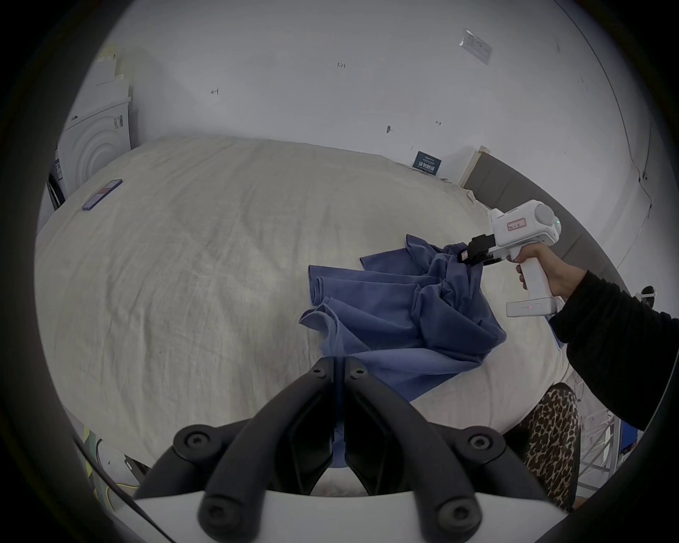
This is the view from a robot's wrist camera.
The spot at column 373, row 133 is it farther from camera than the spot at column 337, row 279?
yes

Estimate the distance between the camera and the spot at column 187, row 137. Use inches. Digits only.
28.6

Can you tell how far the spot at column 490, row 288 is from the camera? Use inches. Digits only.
16.2

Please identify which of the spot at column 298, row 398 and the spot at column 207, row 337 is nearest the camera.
spot at column 298, row 398

